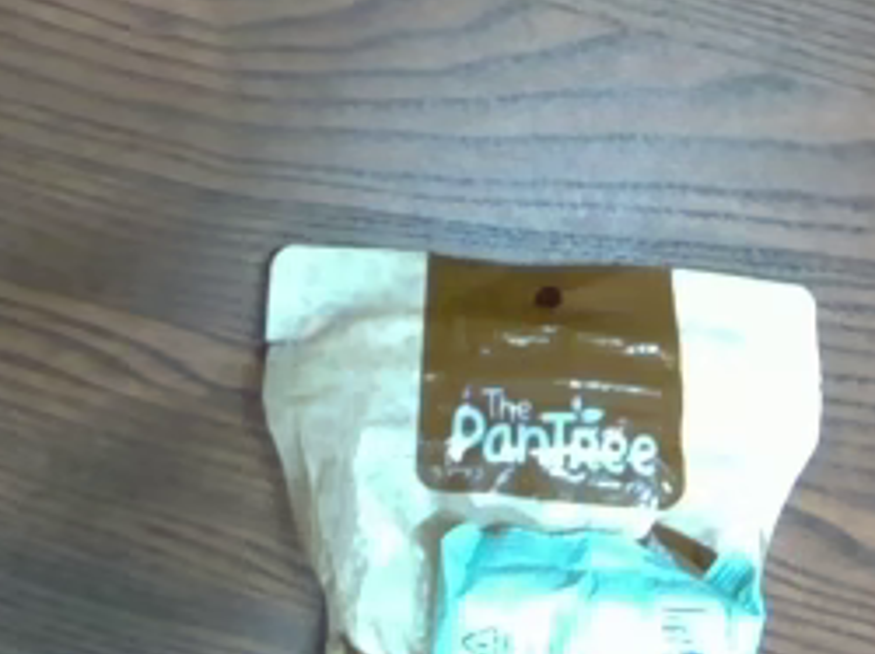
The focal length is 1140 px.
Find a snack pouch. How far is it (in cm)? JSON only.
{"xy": [544, 421], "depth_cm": 29.6}
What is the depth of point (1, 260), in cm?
32.9
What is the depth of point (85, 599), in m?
0.320
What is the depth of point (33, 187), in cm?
33.2
